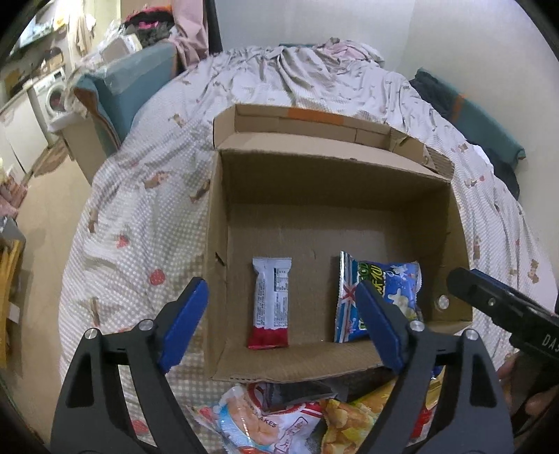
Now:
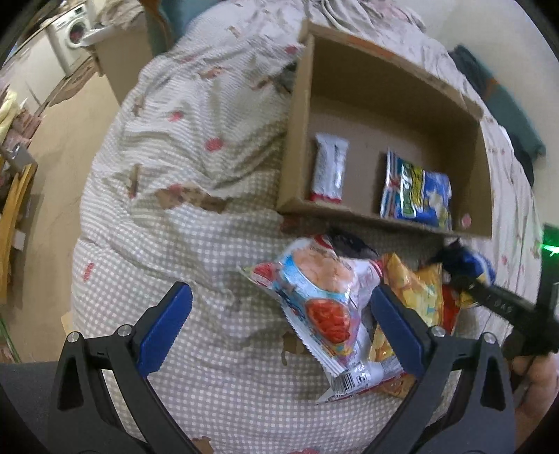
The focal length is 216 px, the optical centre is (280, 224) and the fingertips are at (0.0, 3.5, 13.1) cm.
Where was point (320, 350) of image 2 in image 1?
out of view
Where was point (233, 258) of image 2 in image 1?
[181, 397]
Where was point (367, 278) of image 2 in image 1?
[298, 425]
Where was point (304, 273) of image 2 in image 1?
[236, 423]
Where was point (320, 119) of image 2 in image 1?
[258, 236]
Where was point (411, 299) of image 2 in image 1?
[352, 434]
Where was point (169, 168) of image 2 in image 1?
[119, 307]
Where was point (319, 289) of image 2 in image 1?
[248, 439]
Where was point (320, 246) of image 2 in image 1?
[250, 401]
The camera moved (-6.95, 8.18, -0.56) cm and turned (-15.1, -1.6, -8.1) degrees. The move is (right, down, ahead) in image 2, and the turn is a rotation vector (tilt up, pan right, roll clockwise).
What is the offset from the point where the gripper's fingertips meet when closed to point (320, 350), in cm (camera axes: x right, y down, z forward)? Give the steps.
Match in image 1: out of view, so can't triangulate
Estimated depth ≈ 13.2 cm
Right of the camera ≈ 2.8 cm
Down from the camera ≈ 9.0 cm
From the fingertips = (right, down, depth) − fingertips = (2.8, 9.0, 13.2) − (0.0, 3.5, 13.1) = (2.8, 5.5, 0.1) cm
Would the fingertips close on that exact spot? no
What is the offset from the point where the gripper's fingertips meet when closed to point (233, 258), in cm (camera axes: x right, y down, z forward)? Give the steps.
Match in image 1: (181, 397)
Lens distortion: too large to triangulate
Estimated depth ≈ 19.0 cm
Right of the camera ≈ -4.3 cm
Down from the camera ≈ 3.1 cm
From the fingertips = (right, down, depth) − fingertips = (-4.3, 3.1, 19.0) − (0.0, 3.5, 13.1) = (-4.3, -0.4, 5.9) cm
Would the fingertips close on that exact spot? no
